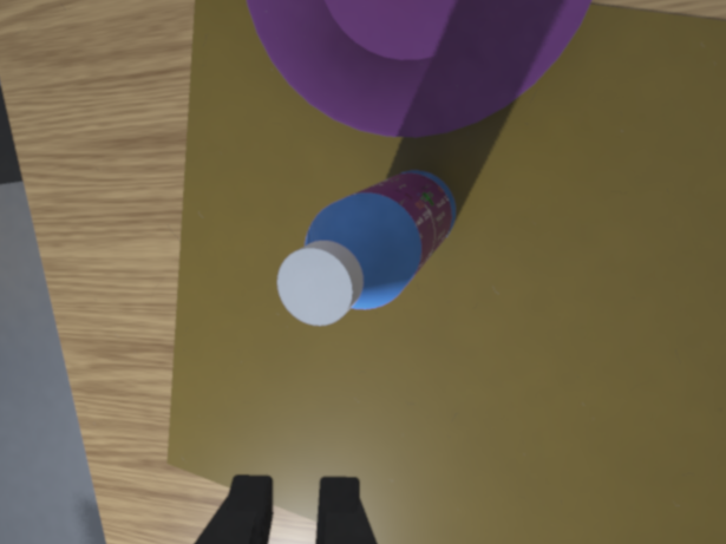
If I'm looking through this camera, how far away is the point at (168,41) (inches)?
15 in.

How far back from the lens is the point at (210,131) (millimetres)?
393 mm.

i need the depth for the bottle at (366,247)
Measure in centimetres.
23 cm.

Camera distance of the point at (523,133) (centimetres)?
33 cm.

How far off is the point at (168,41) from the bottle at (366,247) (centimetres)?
25 cm.

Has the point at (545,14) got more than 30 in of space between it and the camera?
No.

